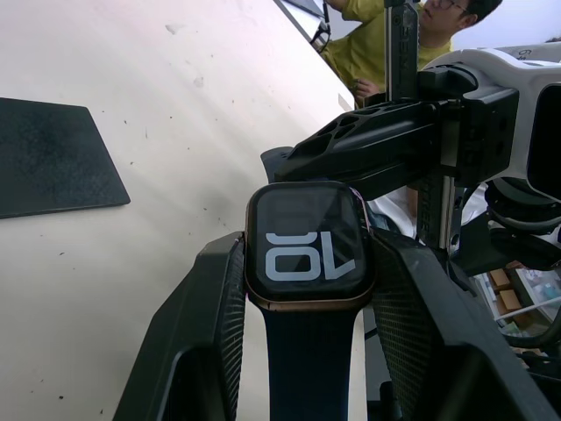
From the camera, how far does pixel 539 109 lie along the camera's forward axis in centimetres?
12.4

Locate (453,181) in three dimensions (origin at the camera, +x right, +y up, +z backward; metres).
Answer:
(0.071, 0.012, -0.135)

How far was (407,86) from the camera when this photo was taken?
5.55 inches

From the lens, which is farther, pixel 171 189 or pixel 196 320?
pixel 171 189

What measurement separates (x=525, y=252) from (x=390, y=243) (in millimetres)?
286

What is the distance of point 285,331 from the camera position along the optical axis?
0.086m

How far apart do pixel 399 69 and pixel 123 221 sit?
0.140 metres

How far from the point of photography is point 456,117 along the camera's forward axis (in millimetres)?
124

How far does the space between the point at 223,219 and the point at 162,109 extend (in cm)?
8.5

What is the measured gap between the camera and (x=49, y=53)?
7.10 inches

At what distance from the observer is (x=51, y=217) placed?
13.8 cm

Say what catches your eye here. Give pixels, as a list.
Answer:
- person (368, 45)

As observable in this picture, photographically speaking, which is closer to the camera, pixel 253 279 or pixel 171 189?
pixel 253 279

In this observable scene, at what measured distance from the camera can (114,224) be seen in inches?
6.18

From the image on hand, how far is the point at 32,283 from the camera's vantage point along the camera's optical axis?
12.1 centimetres

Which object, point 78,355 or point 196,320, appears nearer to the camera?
point 196,320

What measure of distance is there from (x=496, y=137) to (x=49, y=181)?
179 millimetres

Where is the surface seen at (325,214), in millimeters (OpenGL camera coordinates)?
(14, -1, -97)
